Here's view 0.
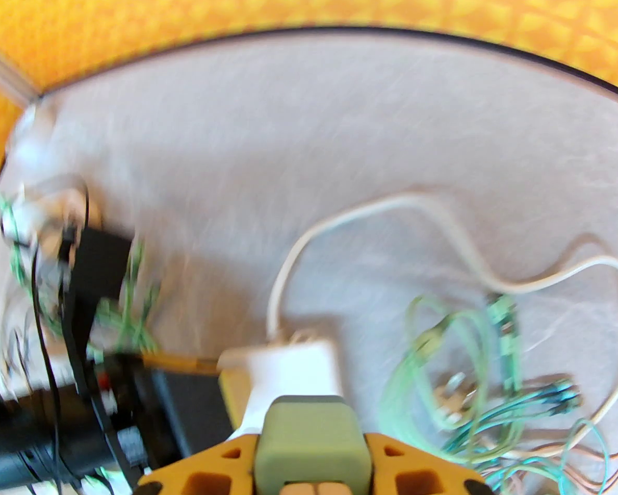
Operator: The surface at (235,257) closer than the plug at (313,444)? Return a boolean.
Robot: false
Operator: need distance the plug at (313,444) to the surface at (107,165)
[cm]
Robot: about 37.8 centimeters
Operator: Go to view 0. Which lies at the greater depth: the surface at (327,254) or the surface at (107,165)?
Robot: the surface at (107,165)
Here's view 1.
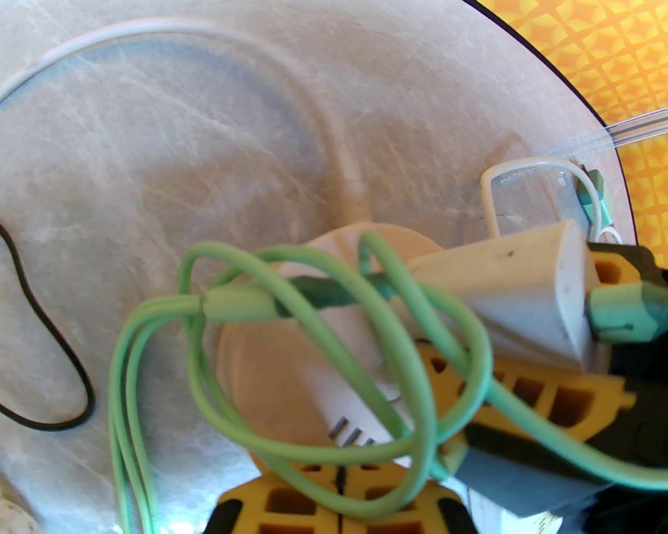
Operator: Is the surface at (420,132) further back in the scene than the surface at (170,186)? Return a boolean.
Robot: true
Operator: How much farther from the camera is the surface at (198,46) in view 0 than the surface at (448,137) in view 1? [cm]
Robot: 19.6 centimeters
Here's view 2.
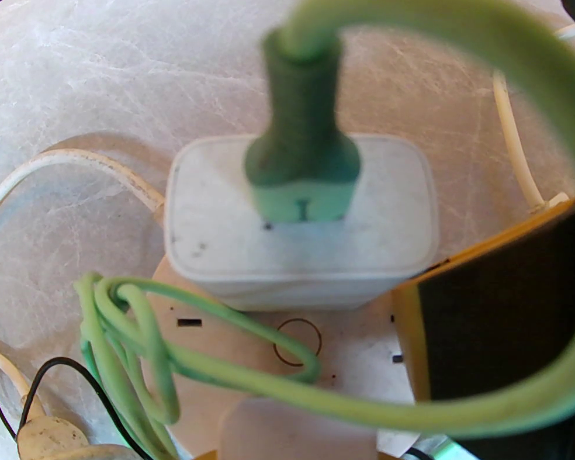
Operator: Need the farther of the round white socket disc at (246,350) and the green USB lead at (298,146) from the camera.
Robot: the round white socket disc
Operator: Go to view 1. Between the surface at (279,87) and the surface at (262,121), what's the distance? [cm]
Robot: about 2.0 centimeters
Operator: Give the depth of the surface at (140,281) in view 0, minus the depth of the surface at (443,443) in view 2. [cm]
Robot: 15.1 centimeters
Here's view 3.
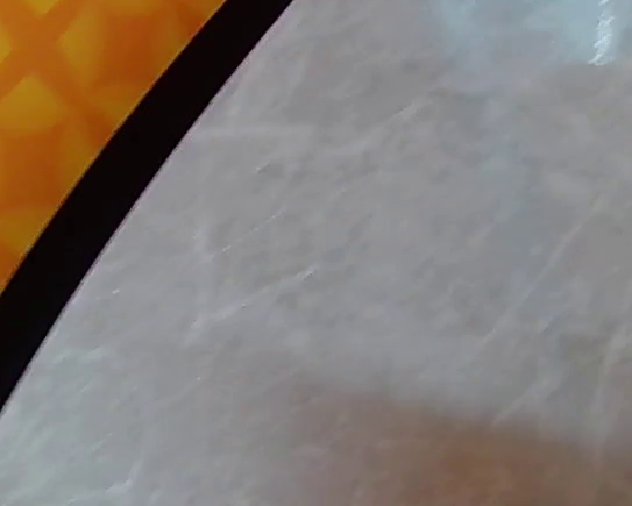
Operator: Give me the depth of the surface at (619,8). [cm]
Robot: about 27.4 centimeters
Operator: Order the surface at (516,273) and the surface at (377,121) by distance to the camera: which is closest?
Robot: the surface at (516,273)
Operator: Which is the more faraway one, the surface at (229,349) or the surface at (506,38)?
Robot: the surface at (506,38)
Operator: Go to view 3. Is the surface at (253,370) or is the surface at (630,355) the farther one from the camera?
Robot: the surface at (253,370)
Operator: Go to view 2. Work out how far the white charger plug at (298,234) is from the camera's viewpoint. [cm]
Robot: about 6.4 centimeters
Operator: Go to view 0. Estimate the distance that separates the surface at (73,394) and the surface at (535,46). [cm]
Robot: about 49.6 centimeters
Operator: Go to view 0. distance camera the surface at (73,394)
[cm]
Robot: about 14.1 centimeters
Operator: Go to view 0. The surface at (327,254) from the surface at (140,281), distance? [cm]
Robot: about 16.6 centimeters
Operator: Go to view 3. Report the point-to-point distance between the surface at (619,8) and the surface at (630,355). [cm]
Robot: about 14.9 centimeters
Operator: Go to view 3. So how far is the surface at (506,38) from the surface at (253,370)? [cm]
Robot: about 15.6 centimeters
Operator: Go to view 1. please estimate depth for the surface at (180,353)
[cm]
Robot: about 10.5 centimeters
